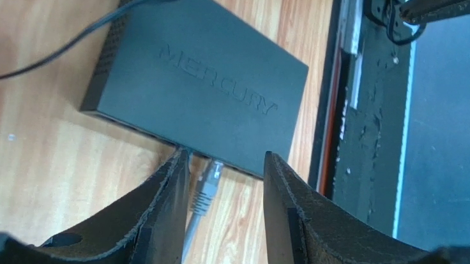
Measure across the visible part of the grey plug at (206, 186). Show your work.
True size ≈ 3.8 cm
Endpoints: (198, 214), (214, 160)
Apparent size = sqrt((214 - 198)^2 + (214 - 160)^2) = 56 px
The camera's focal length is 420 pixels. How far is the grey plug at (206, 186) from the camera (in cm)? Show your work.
Distance from the camera = focal length * true size / apparent size = 420 * 3.8 / 56 = 28.5 cm
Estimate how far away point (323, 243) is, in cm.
7.2
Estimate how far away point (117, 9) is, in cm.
24.5
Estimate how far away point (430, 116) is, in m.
0.535
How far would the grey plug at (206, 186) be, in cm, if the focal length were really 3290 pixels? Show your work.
Distance from the camera = focal length * true size / apparent size = 3290 * 3.8 / 56 = 223.2 cm
